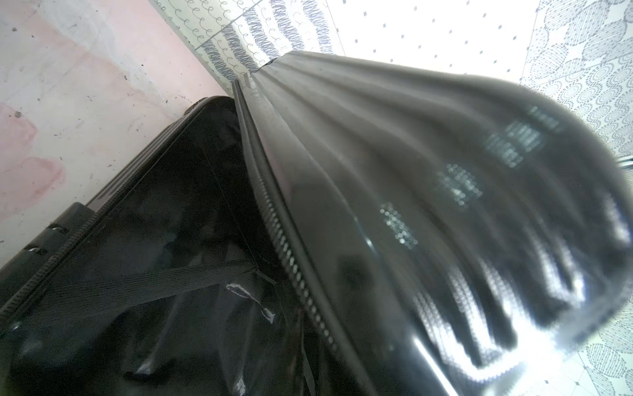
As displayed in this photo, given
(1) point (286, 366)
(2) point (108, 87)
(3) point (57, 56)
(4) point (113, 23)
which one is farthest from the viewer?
(4) point (113, 23)

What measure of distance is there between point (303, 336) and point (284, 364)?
0.031 meters

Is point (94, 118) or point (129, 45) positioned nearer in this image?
point (94, 118)

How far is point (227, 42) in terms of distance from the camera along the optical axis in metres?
0.442

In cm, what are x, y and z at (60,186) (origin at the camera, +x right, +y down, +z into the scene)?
(-25.6, -0.7, 22.4)

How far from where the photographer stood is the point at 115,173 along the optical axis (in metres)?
0.270

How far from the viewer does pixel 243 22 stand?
41.8cm

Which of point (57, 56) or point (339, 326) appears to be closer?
point (339, 326)

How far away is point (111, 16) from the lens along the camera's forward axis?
1.007 ft

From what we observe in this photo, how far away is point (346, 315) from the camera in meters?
0.069

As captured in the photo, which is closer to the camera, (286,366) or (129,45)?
(286,366)

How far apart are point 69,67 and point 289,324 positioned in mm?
365

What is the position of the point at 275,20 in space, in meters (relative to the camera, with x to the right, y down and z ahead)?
(-0.070, -0.302, 0.414)

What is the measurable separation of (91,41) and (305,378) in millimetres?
417

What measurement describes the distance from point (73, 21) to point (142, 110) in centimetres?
10.6

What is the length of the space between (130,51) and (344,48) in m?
0.356

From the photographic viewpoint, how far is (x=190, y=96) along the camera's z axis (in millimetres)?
398

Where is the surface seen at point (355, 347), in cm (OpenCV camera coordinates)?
(1.3, 4.3, 6.7)

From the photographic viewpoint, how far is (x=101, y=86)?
27.7 centimetres

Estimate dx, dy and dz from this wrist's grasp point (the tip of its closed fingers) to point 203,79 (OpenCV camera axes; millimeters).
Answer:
(-216, -261, 340)

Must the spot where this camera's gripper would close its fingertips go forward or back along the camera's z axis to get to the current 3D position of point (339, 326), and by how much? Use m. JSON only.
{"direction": "back", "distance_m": 0.027}

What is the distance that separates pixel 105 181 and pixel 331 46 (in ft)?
1.385

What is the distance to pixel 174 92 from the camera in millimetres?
370

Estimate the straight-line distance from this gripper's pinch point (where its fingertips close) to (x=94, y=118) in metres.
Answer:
0.338

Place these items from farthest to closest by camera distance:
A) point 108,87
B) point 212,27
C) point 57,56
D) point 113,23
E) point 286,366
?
1. point 212,27
2. point 113,23
3. point 108,87
4. point 57,56
5. point 286,366

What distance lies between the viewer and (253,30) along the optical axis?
428 millimetres
